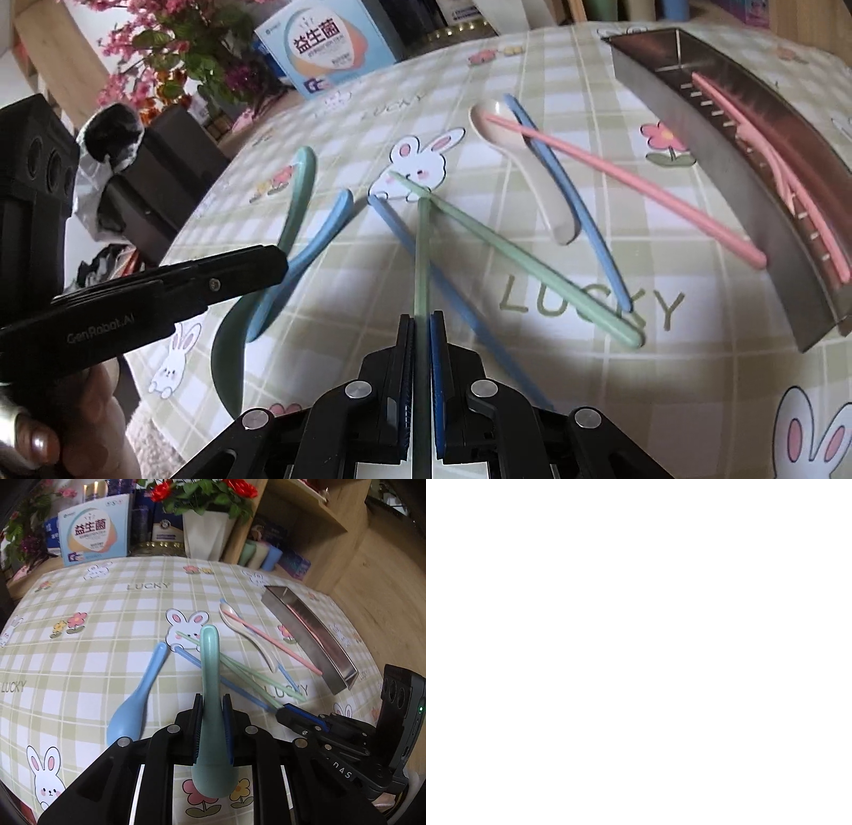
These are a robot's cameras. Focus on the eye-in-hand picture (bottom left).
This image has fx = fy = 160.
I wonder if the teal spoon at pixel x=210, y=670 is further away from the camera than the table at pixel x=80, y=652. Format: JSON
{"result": false}

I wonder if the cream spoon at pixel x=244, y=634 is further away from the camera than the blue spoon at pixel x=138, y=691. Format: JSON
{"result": true}

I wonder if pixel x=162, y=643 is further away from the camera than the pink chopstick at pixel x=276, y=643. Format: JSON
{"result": false}

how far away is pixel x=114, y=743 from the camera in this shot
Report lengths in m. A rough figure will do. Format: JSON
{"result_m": 0.06}

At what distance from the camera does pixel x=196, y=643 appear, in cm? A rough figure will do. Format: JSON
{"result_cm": 24}

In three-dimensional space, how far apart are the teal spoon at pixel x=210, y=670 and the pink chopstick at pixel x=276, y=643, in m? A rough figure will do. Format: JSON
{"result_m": 0.18}

